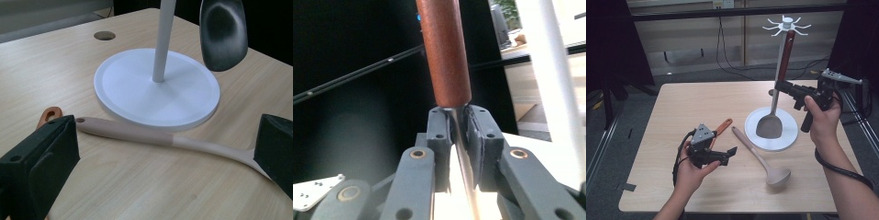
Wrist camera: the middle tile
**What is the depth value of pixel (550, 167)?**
About 44.0cm.

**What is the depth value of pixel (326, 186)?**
About 25.4cm.

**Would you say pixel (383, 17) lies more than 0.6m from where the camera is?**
Yes.

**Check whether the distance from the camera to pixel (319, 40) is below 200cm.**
Yes.

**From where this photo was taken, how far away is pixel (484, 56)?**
About 136.8cm.

